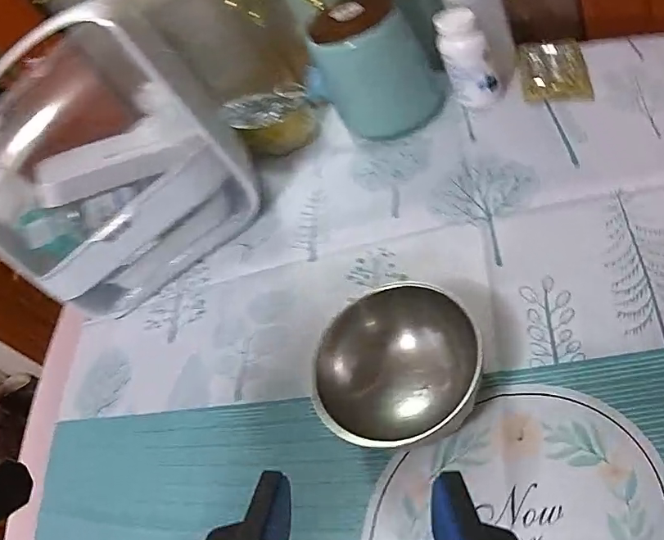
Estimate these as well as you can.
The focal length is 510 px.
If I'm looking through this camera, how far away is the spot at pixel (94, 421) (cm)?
about 47.2 centimeters
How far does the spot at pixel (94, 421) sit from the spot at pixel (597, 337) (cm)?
about 47.9 centimeters
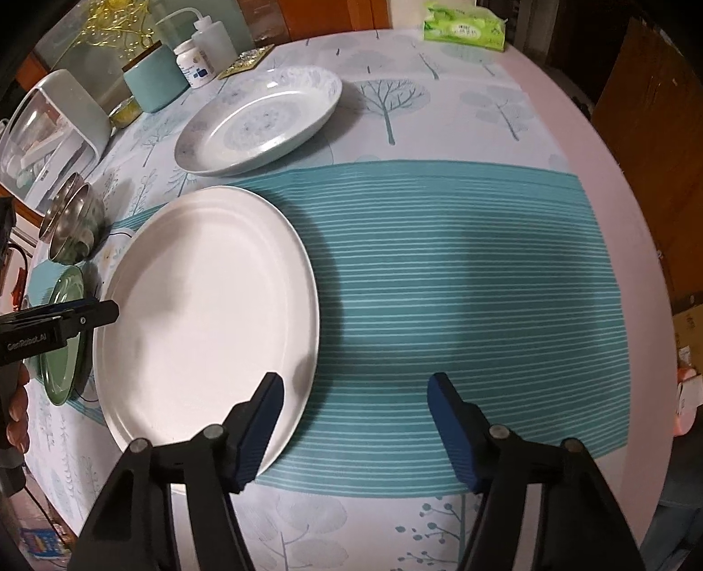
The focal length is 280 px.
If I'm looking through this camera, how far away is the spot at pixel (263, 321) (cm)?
about 16.2 centimeters
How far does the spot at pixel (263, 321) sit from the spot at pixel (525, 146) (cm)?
about 25.8 centimeters
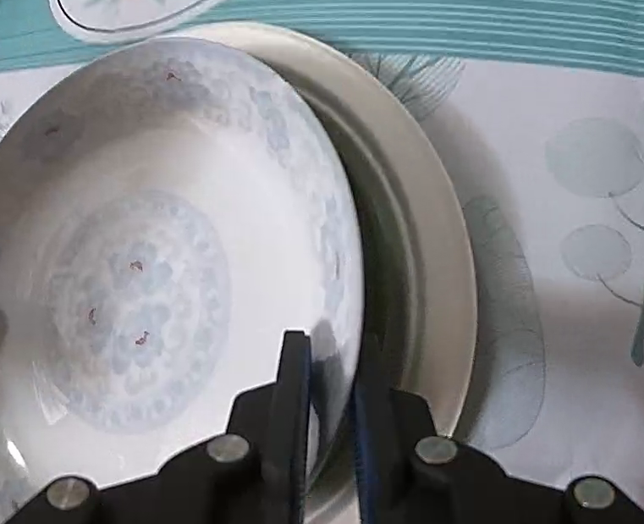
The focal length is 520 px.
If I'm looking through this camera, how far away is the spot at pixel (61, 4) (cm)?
about 25.6 centimeters
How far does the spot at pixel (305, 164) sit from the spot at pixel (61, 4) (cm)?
about 23.8 centimeters
